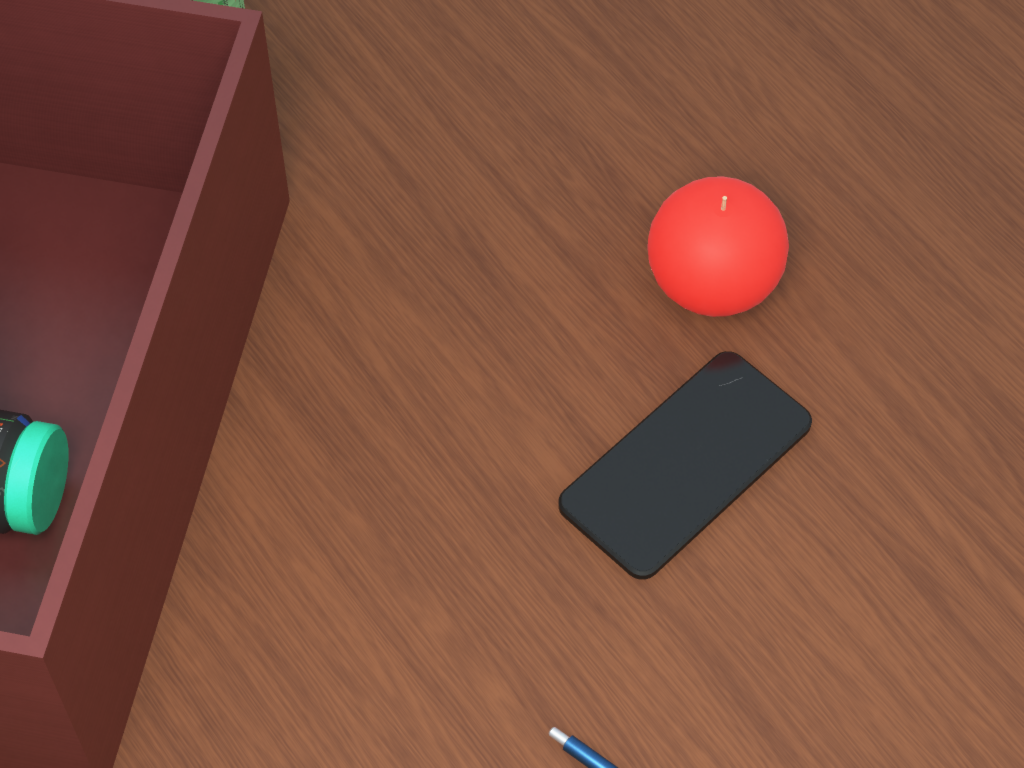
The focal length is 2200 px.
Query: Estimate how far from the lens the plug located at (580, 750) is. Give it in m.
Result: 1.12 m
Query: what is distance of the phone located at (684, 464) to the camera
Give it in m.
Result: 1.21 m
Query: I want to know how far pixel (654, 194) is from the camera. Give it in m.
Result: 1.31 m
